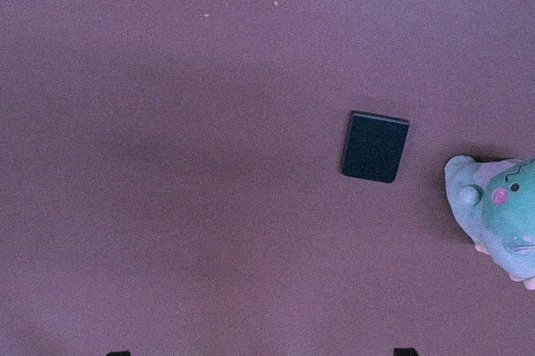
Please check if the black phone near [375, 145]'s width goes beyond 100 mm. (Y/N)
N

